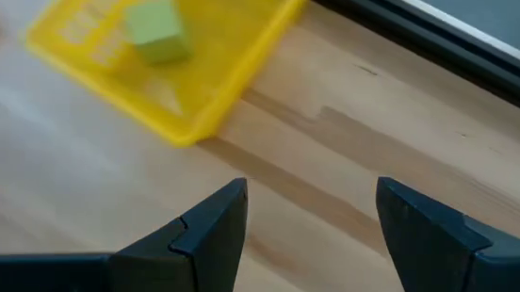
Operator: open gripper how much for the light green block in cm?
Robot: 3.5 cm
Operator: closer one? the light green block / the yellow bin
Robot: The light green block
